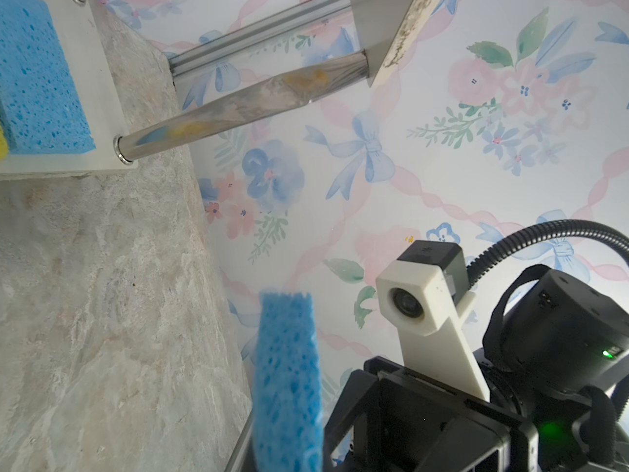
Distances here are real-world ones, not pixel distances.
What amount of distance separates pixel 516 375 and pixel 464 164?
0.515 metres

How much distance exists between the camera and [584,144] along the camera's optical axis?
64.6 cm

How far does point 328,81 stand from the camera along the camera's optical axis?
1.016 ft

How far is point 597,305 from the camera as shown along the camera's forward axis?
22.6cm

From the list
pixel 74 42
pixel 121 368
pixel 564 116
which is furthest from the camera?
pixel 564 116

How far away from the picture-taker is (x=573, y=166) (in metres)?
0.651

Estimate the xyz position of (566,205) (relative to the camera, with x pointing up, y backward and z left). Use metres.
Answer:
(0.054, -0.657, -0.465)

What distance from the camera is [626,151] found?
63.8 centimetres

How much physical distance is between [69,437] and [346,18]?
76.9cm

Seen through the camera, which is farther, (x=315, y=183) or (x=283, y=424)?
(x=315, y=183)

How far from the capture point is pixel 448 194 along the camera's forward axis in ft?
2.243

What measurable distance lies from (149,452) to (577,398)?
0.411 meters

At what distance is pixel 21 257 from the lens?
26.8 centimetres

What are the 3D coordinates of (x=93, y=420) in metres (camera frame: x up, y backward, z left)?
(-0.168, -0.308, 0.217)

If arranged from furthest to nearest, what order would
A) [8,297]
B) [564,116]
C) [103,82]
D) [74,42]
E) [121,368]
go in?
[564,116], [121,368], [103,82], [74,42], [8,297]

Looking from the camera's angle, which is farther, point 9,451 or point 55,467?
point 55,467

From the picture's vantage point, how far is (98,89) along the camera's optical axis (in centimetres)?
31.4

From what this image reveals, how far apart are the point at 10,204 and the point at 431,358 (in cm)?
35.9

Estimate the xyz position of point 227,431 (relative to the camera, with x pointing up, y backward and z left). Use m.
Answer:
(-0.313, -0.565, 0.152)

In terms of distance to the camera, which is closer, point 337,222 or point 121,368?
point 121,368

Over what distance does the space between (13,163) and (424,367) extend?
0.309 meters

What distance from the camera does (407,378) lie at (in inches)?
8.62

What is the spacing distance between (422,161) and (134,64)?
0.560 metres
